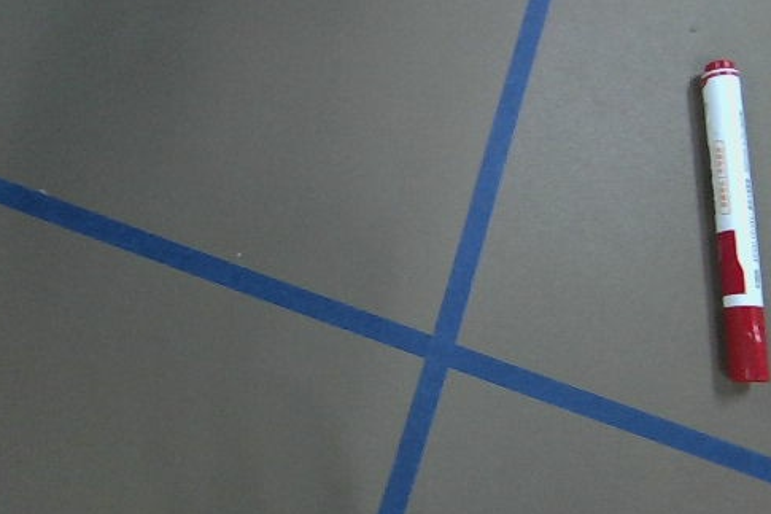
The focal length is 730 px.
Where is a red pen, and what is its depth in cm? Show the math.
Position in the image: (720, 80)
Opposite edges: (720, 59), (749, 381)
Apparent size = sqrt((749 - 720)^2 + (381 - 59)^2) = 323 px
Actual size ≈ 13.9 cm
Distance from the camera = focal length * actual size / apparent size = 730 * 13.9 / 323 = 31.4 cm
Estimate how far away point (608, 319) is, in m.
0.300
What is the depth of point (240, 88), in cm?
31.0
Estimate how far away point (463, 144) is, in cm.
31.2
